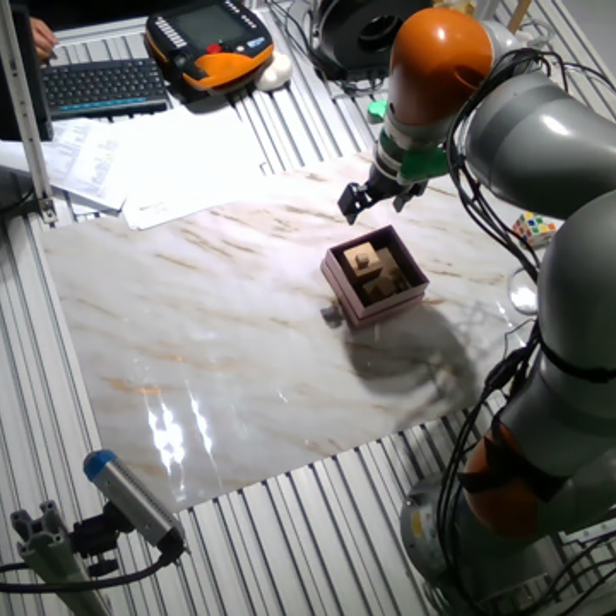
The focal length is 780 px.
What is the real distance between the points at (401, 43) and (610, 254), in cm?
42.6
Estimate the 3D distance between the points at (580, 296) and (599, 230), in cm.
6.3
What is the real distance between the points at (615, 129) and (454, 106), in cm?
23.4
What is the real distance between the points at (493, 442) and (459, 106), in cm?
42.9
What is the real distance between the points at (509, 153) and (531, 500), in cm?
41.3
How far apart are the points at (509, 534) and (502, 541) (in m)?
0.02
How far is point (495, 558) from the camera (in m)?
1.15
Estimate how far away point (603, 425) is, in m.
0.85
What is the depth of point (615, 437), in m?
0.86
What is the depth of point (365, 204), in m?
1.27
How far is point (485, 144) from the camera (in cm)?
87.5
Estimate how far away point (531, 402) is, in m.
0.91
